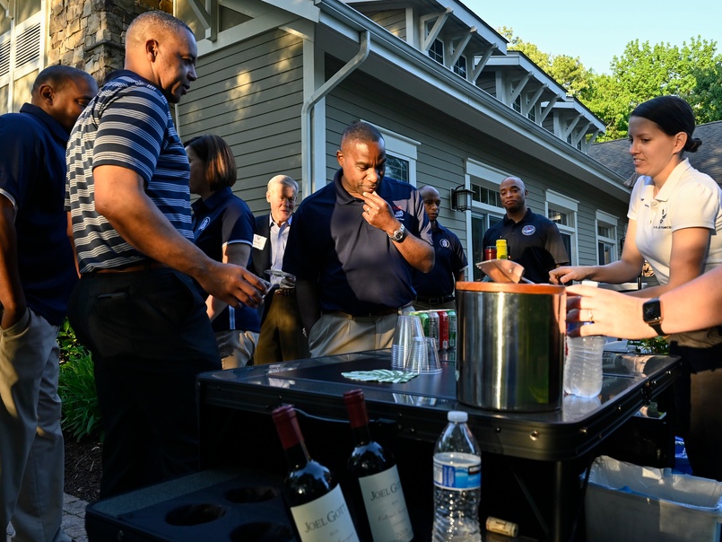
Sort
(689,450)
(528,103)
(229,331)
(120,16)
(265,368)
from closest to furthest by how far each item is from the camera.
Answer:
1. (265,368)
2. (689,450)
3. (229,331)
4. (120,16)
5. (528,103)

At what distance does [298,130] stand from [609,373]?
558 centimetres

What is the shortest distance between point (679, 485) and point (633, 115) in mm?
1582

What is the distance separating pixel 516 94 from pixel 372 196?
11.1 meters

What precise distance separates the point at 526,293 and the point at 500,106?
28.2ft

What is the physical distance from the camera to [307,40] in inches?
264

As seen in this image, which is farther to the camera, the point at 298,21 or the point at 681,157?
the point at 298,21

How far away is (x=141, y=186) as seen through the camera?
1.90 meters

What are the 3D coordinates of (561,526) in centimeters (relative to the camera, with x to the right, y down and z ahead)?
(38, 48, 112)

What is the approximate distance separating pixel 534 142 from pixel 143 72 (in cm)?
929

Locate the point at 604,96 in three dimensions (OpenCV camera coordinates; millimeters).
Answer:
(15568, -11131, 37382)

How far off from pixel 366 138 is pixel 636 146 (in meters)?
1.31

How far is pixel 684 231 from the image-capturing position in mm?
2210

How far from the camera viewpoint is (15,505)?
100 inches

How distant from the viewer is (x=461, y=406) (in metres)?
1.25

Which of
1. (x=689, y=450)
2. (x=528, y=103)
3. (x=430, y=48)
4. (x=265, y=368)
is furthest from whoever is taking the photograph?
(x=528, y=103)

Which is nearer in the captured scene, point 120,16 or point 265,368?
point 265,368

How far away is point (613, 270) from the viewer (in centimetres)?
284

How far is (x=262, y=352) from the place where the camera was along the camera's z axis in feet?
16.3

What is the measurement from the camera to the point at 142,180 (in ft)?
6.28

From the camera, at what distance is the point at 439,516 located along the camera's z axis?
3.72ft

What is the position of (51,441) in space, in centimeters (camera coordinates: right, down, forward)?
(-143, 79, 276)

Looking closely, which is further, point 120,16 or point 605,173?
point 605,173
